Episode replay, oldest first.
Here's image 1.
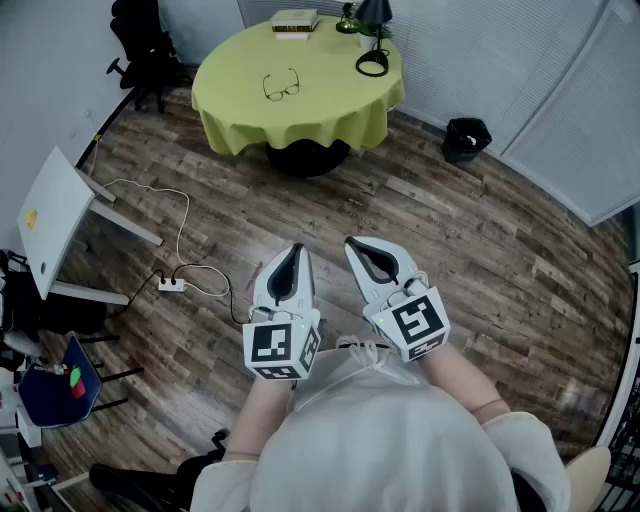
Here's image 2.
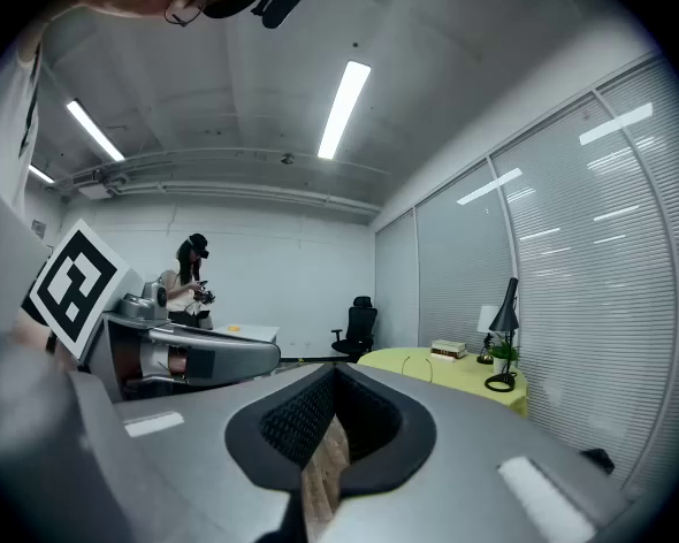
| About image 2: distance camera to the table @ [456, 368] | 0.848 metres |
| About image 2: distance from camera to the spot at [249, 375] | 0.112 metres |
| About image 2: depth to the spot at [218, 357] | 0.097 metres |
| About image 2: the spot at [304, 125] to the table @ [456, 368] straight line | 3.436 metres |
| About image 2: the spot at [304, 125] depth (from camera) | 2.249 metres |
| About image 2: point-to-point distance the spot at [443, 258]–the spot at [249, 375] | 1.964 metres |
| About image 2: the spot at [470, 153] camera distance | 1.305 metres |
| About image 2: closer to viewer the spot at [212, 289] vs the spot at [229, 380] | the spot at [229, 380] |
